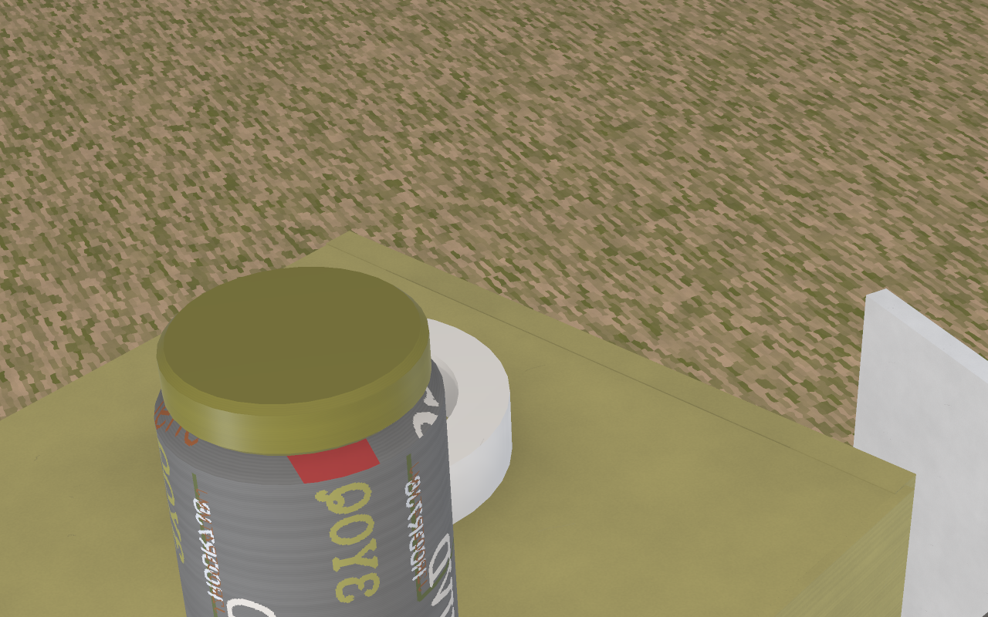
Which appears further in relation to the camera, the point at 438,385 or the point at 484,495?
the point at 484,495

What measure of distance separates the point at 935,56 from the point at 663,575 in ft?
13.191

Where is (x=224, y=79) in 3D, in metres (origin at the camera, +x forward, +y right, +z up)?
(4.437, -0.663, 0.562)

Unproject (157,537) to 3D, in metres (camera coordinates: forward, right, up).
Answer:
(0.603, -0.113, -0.076)

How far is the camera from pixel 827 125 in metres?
4.102

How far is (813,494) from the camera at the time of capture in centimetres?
61.0

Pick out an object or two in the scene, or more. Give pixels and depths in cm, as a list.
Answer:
- jar (306, 450): 43.0 cm

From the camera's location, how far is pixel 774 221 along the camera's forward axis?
12.234 feet

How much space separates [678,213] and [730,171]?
221 mm

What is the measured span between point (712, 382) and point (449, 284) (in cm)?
253.7

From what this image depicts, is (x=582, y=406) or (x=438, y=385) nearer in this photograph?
(x=438, y=385)

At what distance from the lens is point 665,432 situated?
2.112 feet

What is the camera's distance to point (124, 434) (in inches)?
25.77

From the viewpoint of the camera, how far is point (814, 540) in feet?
1.934

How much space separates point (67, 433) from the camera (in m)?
0.656

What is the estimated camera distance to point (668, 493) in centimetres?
61.3

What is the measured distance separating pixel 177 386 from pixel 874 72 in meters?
4.066

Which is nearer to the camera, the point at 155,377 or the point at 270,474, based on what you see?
the point at 270,474
